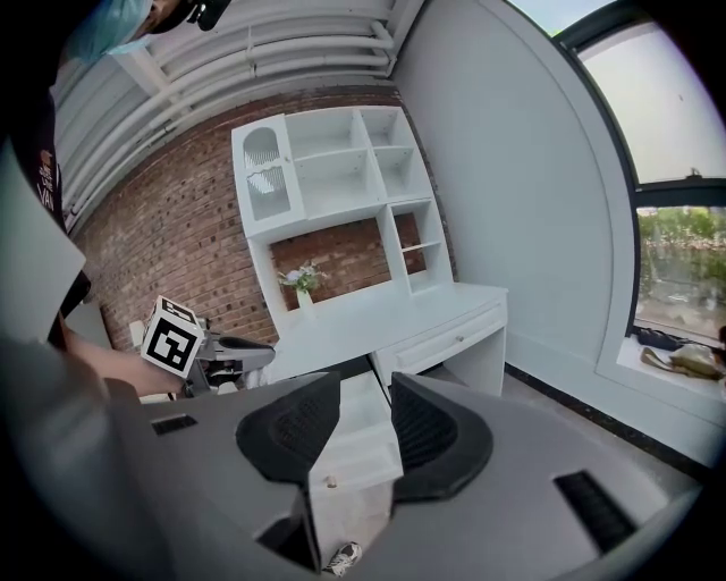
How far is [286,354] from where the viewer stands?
0.610 m

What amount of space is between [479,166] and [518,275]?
68.7 centimetres

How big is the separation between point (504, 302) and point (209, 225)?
1.783m

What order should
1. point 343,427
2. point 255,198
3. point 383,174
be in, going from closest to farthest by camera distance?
point 343,427 < point 255,198 < point 383,174

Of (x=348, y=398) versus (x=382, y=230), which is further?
(x=382, y=230)

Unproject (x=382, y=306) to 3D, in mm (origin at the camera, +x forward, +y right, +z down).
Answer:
(869, 101, 97)

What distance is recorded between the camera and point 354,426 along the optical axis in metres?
0.447

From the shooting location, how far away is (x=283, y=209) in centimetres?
72.9

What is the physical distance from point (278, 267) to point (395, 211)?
828 millimetres

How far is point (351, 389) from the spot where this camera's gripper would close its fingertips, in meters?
0.563

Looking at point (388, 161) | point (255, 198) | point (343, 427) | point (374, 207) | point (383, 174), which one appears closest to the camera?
point (343, 427)

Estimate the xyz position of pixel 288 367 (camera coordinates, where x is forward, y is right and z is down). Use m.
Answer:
(0.518, -0.248, 0.264)

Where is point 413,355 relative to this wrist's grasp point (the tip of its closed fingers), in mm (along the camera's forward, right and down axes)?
(447, 180, 180)

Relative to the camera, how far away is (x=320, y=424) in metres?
0.079

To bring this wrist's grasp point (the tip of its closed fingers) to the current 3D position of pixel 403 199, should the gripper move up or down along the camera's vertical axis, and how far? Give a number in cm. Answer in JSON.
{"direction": "up", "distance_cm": 53.4}

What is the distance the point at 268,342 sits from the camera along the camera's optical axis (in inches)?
42.96

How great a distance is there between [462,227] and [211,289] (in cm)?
184.1

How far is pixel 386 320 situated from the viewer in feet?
2.308

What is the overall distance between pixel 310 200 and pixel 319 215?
302mm

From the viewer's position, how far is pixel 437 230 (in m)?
0.940

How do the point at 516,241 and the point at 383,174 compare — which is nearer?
the point at 516,241

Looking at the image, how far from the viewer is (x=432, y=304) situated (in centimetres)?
74.0

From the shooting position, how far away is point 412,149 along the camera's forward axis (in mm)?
855

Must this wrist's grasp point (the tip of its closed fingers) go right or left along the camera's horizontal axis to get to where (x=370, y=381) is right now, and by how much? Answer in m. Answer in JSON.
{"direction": "right", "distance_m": 0.033}

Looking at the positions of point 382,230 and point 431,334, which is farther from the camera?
point 382,230

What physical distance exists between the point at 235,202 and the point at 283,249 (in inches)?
19.31

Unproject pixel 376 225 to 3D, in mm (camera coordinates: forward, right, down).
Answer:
(1161, 91, -440)
